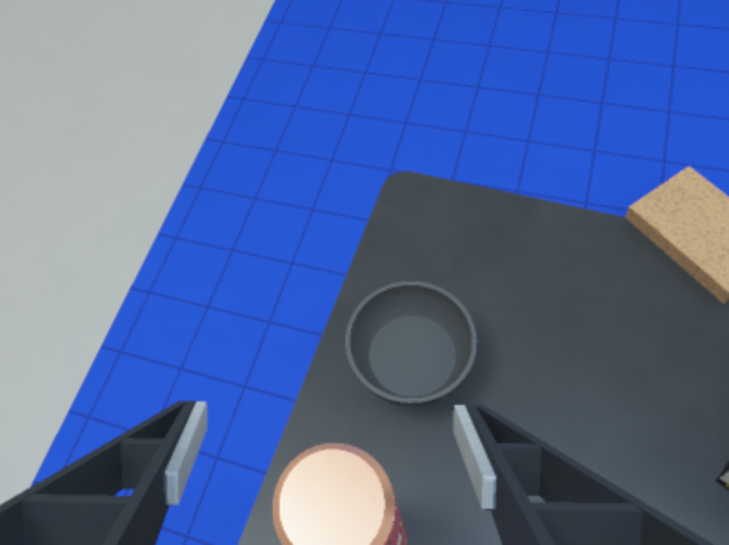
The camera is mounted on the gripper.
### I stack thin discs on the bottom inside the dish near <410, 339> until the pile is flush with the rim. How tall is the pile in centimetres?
2.6

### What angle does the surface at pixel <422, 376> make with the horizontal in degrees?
0

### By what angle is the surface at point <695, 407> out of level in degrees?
0

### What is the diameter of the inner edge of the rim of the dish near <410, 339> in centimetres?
7.6

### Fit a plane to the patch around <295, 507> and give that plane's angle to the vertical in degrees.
90

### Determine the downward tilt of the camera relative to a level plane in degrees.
61

